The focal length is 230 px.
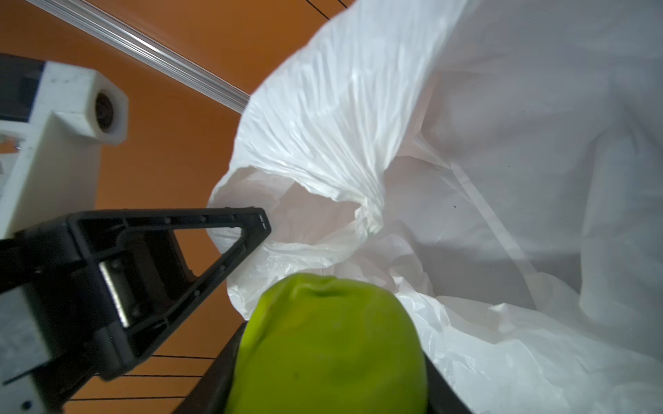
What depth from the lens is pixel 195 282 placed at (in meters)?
0.119

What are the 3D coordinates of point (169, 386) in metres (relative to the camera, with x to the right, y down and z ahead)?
(-0.337, 0.380, 0.508)

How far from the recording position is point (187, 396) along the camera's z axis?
0.060m

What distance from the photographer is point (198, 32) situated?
531mm

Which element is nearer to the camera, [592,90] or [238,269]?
[238,269]

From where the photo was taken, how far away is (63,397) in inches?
3.36

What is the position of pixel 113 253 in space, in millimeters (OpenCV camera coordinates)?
(-87, 20, 97)

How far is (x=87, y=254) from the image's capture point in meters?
0.090

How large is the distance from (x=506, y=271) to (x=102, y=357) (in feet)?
1.033

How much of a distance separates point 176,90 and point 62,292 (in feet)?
2.195

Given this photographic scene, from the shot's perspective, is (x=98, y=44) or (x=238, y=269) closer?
(x=238, y=269)

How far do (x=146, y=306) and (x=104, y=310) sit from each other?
1.5cm

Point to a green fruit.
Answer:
(330, 341)

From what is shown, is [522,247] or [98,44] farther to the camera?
[98,44]

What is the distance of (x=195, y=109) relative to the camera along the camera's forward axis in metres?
0.630

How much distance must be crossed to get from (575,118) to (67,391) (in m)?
0.406

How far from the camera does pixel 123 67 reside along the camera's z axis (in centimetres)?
56.0

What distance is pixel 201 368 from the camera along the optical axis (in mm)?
540
